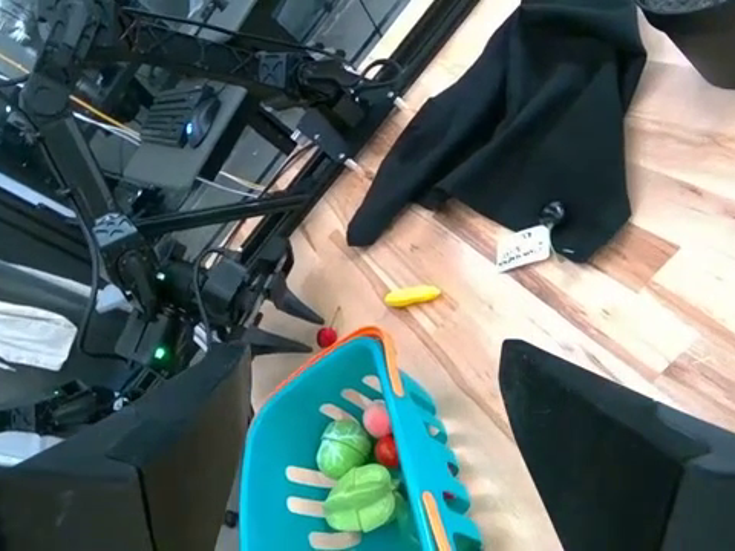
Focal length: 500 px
**Which one is closer to the lens, the spot at pixel (140, 455) or the spot at pixel (345, 444), in this image?**
spot at pixel (140, 455)

**Estimate the camera's range to the spot at pixel (152, 381). In millimeters, please. Digits only.**
807

**Along the viewing direction, how far away is the spot at pixel (417, 221) (millimeters)? Digits only.**
566

**I need to know: is the spot at pixel (590, 296) over 200 millimetres from the camera?**
Yes

